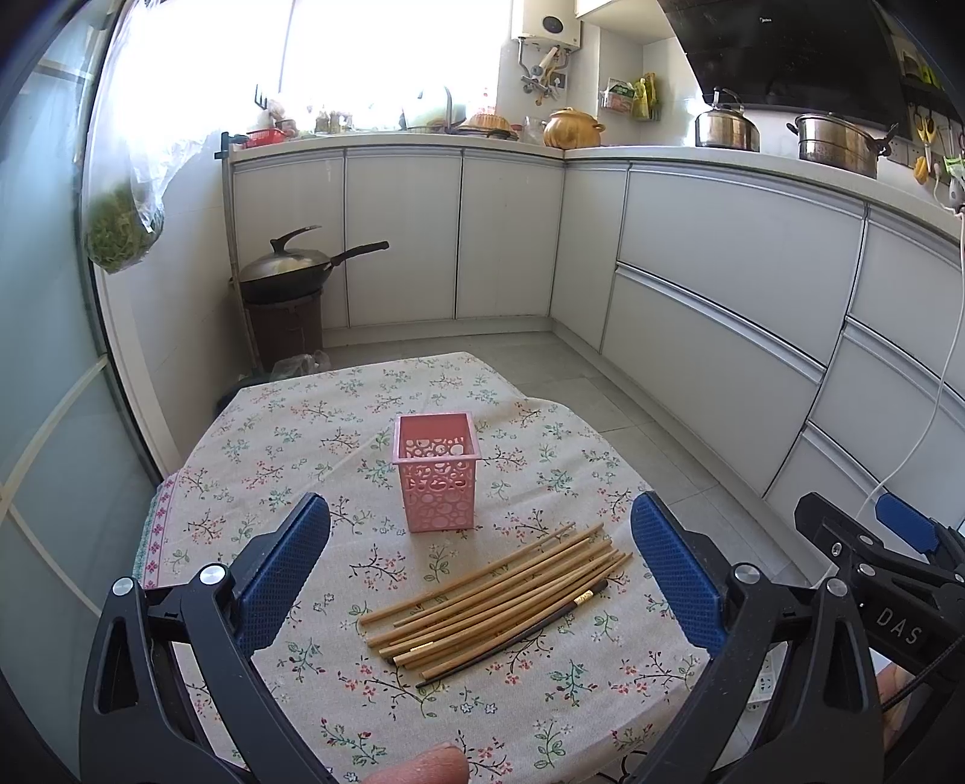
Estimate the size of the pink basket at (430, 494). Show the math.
Real size ≈ 12.2 cm
Opposite edges: (433, 413), (440, 530)
Size in pixels = √((440 - 433)² + (530 - 413)²) = 117 px
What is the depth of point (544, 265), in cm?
143.3
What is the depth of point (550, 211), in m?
1.313
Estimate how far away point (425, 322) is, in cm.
142.5
